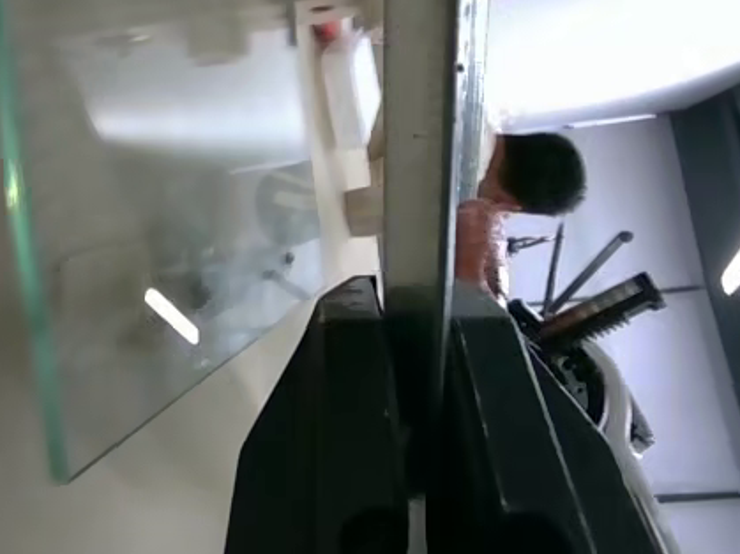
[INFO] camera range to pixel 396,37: 6.8 cm
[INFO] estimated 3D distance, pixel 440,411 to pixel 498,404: 0.8 cm
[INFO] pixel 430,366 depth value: 7.2 cm
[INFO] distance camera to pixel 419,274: 7.1 cm
